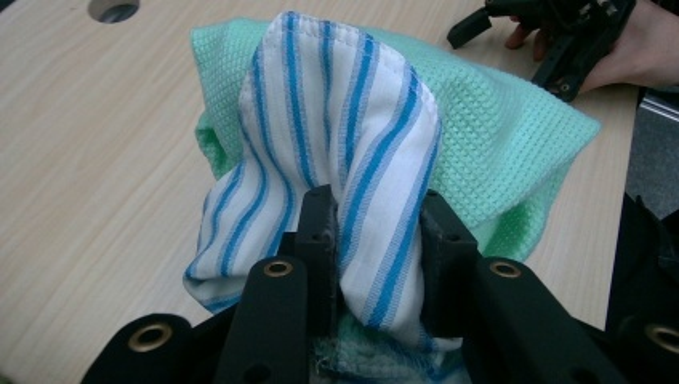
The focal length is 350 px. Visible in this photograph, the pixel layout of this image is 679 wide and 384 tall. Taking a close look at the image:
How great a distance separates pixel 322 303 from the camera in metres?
0.077

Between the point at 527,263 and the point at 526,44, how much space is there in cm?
23.6

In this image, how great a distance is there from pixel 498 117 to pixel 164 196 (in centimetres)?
25.4

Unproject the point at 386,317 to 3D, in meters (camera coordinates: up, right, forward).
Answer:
(-0.028, 0.011, 0.079)

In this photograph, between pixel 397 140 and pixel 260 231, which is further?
pixel 260 231

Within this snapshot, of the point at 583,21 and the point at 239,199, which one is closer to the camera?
the point at 239,199

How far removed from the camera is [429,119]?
8.7cm

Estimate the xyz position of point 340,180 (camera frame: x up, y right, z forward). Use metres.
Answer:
(0.003, 0.000, 0.095)

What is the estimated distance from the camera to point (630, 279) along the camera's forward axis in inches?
14.34

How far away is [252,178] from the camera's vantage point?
0.127 m

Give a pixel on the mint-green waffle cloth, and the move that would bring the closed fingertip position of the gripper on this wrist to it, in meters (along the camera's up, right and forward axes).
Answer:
(498, 130), offset (0.026, 0.038, -0.010)

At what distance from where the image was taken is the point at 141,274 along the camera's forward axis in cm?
25.0

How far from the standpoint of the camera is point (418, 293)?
82 millimetres

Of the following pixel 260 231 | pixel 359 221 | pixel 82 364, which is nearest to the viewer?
pixel 359 221

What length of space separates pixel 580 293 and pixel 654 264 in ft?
0.596

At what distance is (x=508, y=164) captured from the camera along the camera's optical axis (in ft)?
0.343

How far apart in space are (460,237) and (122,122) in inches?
12.43

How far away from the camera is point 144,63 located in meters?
0.324
